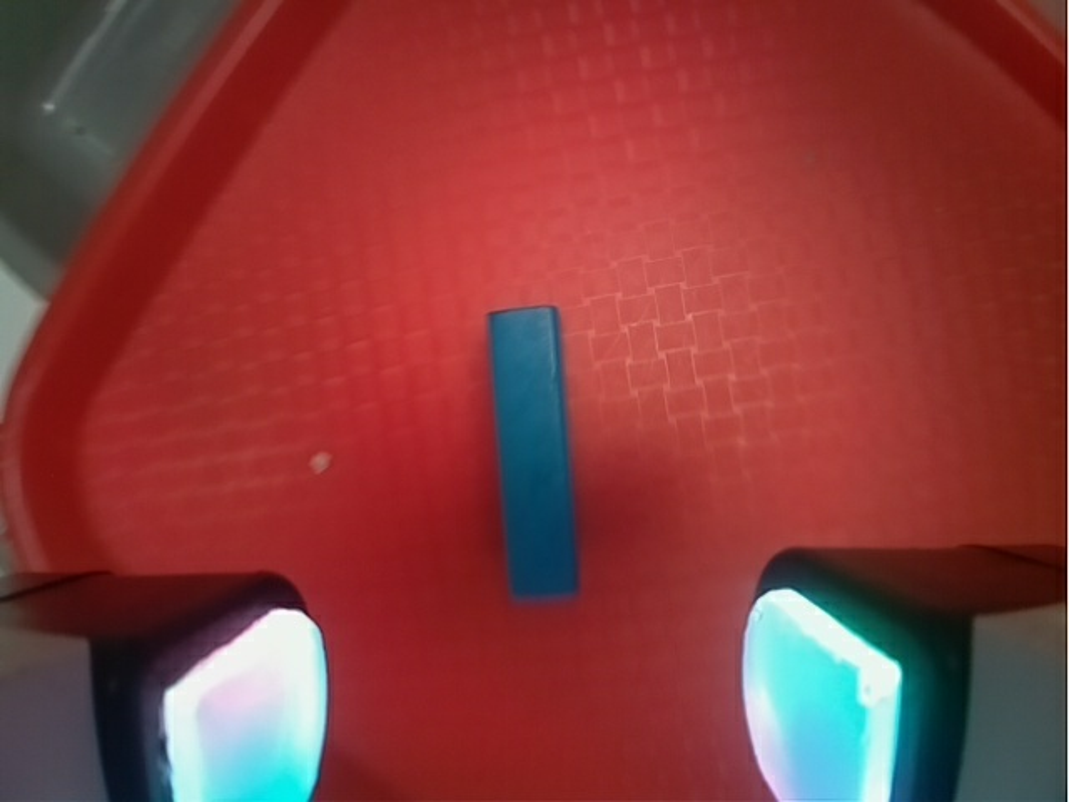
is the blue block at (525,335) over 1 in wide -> No.
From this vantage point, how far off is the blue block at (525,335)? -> The blue block at (525,335) sits about 11.4 cm away.
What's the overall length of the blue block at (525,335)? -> Approximately 5.9 cm.
